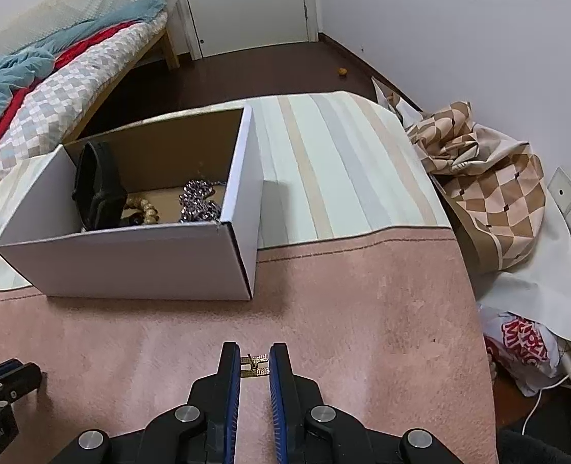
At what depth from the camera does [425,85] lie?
3.350 ft

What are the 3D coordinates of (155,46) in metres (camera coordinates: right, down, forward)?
(-0.858, -1.346, 1.806)

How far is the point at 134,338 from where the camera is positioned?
0.579 ft

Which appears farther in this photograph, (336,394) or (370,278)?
(370,278)

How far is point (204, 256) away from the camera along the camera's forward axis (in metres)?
0.157

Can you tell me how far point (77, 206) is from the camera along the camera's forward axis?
0.232 metres

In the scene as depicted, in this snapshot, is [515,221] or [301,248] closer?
[301,248]

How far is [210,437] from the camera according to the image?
0.203 ft

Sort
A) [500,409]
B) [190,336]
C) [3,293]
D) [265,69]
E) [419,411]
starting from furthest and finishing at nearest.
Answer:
[265,69] > [500,409] > [3,293] > [190,336] > [419,411]

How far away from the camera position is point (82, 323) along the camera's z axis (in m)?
0.185

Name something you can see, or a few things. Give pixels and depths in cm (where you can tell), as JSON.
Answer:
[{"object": "checkered cloth", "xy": [481, 180], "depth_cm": 59.6}, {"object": "striped cream sheet", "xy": [323, 165], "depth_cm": 27.5}, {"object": "black watch", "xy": [98, 193], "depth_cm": 21.2}, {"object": "beaded bracelet", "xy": [147, 209]}, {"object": "silver chain", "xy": [198, 203]}]

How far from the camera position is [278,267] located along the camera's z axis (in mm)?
207

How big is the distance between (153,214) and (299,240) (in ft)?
0.394

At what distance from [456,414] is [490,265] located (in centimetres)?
45.6

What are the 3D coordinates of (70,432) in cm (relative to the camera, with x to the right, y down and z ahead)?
(-13.2, 12.1, 13.1)

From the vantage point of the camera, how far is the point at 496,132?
624mm

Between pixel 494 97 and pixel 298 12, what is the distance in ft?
5.824

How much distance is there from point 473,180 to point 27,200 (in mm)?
763
